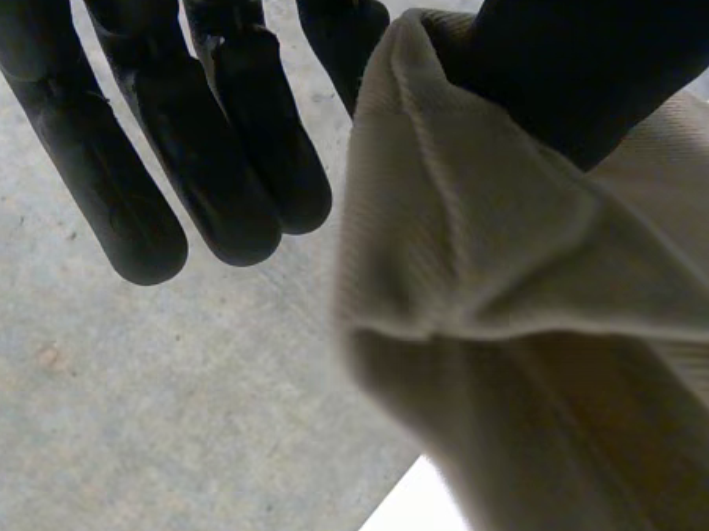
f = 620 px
| camera range to the point at (x=291, y=429) | 74 centimetres |
| depth at the point at (x=10, y=131) | 69 centimetres |
| lens-to-point at (x=302, y=278) distance | 76 centimetres |
| the point at (x=304, y=249)–the point at (x=291, y=429) distance | 22 centimetres |
| distance the point at (x=257, y=464) to the point at (x=10, y=131) | 49 centimetres |
| straight-line distance the point at (x=257, y=503) to the point at (x=371, y=506) | 14 centimetres |
| measured depth of the point at (x=371, y=506) | 75 centimetres |
| depth at the point at (x=304, y=249) | 77 centimetres |
